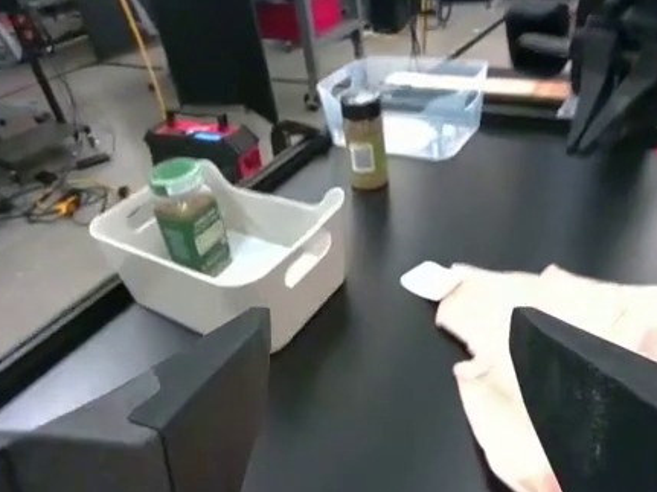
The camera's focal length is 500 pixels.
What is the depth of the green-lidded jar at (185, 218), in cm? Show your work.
Real span ≈ 5.2 cm
Edge pixels: (160, 227), (218, 208)
Span in pixels = √((218 - 160)² + (227 - 208)²) = 61 px
Distance from the camera = focal length · real span / span in pixels = 500 · 5.2 / 61 = 42.6 cm
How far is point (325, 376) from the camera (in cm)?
36.1
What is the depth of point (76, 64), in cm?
475.8
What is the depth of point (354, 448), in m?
0.311
